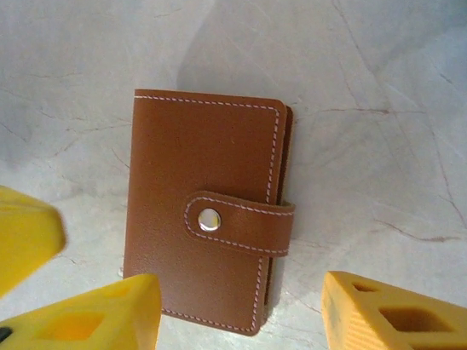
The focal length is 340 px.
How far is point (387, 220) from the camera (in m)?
0.136
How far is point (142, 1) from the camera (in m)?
0.171
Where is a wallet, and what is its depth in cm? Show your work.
Pixel: (210, 219)
Edge pixels: (203, 323), (217, 96)
Apparent size = sqrt((217 - 203)**2 + (323 - 96)**2) = 227 px
Physical size ~ 10.3 cm
Distance from the camera = focal length * physical size / apparent size = 340 * 10.3 / 227 = 15.4 cm
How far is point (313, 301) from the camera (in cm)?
15.1
